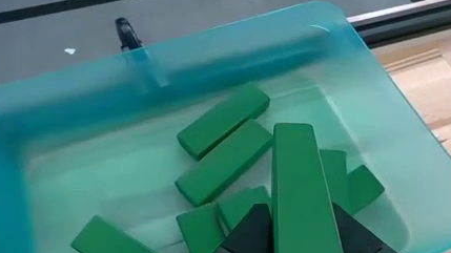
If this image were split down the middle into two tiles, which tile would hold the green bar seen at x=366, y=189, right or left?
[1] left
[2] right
2
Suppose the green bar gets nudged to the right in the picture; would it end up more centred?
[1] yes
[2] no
2
